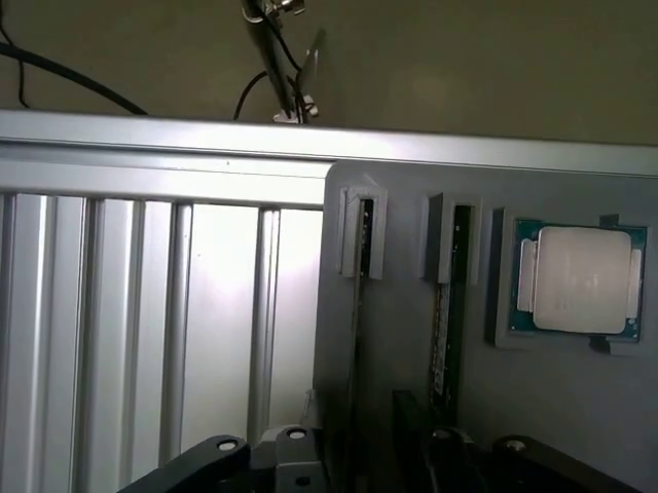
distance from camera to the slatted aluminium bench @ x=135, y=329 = 186 millimetres.
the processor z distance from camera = 160 millimetres.
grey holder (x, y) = x=576, y=412
